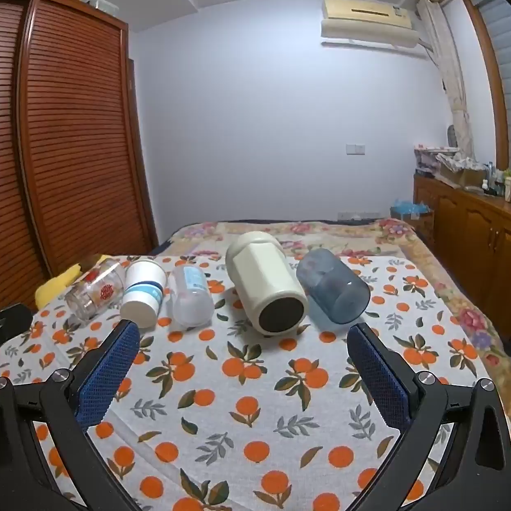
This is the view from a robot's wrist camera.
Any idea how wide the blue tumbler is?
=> 6.1 cm
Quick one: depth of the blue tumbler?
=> 29.0 cm
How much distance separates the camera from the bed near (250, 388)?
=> 22.4 cm
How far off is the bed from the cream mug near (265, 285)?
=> 11.4 cm
